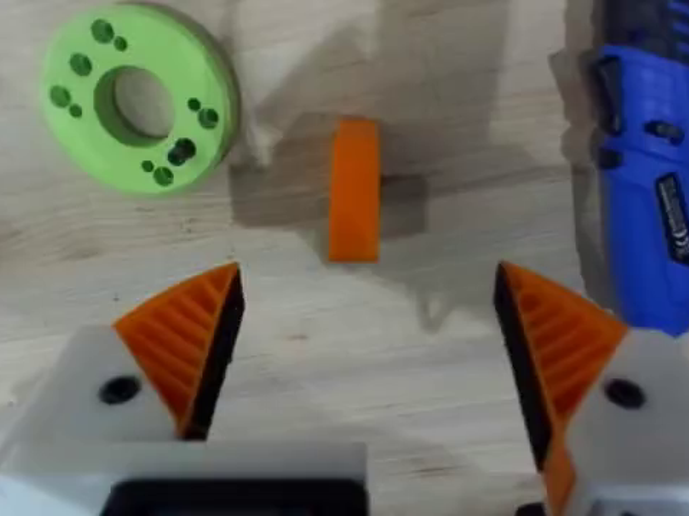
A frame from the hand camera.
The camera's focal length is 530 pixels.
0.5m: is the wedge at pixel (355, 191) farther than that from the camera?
no
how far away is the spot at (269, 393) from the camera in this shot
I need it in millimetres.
Approximately 345mm.
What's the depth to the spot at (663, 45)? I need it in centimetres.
Roughly 21.2cm from the viewpoint.
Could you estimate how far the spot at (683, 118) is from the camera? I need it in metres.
Approximately 0.222m.
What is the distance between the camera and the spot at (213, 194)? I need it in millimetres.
I'd say 287mm.
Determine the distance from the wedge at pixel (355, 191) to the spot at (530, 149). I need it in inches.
Looks like 4.4in.
